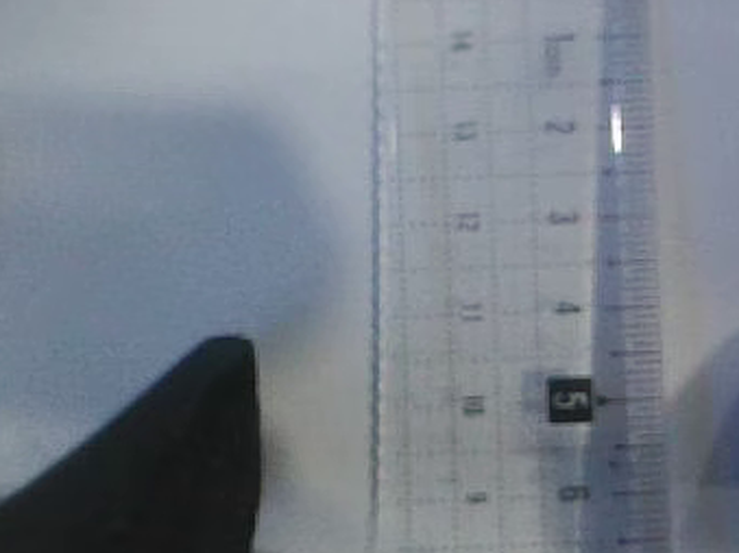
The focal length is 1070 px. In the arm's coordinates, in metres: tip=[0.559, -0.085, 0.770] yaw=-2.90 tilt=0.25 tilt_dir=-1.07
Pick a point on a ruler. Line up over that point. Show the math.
Ruler: pixel (519, 469)
Going straight down, the gripper lands at: (525, 406)
Gap right in the picture ≈ -0.001 m
Gap up in the picture ≈ -0.007 m
Picture right, in the arm's axes = (cos(yaw), sin(yaw)) = (cos(-2.90), sin(-2.90)) = (-0.971, -0.239)
Picture up, in the arm's axes = (-sin(yaw), cos(yaw)) = (0.239, -0.971)
Move = gap right × picture right + gap up × picture up = -0.001 × (-0.971, -0.239) + (-0.007) × (0.239, -0.971) = (-0.001, 0.007) m
Target = tip + move = (0.559, -0.085) + (-0.001, 0.007) = (0.558, -0.078) m
Length of the move = √((-0.001)² + 0.007²) = 0.007 m
Lined up already (within 0.02 m)? 0.007 < 0.02, so yes
